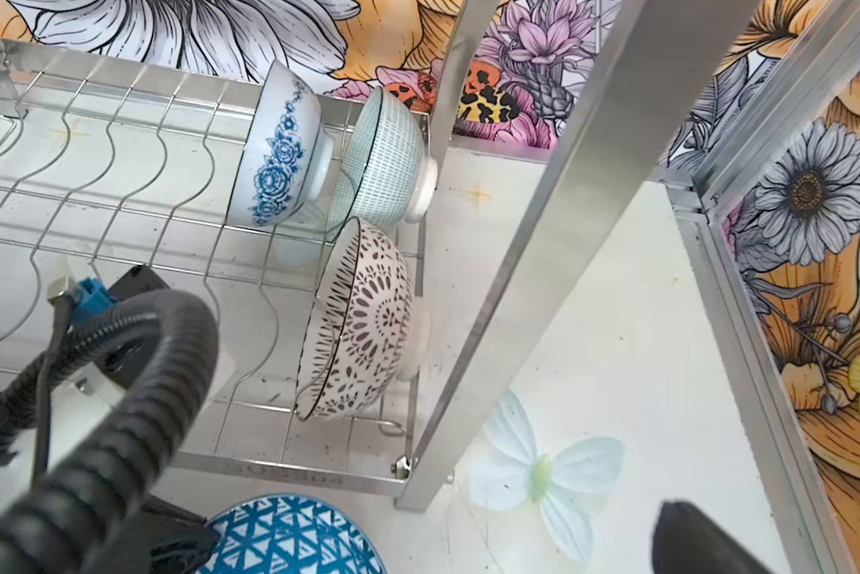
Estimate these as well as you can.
For the longest reach from an image edge to the blue-and-white bowl near (286, 154), should the arm enter from the left or right edge?
Answer:
Right
With columns numbered from the left edge, is the column shift that would bring the blue-and-white bowl near (286, 154) to the centre negative or positive?
Answer:
Positive
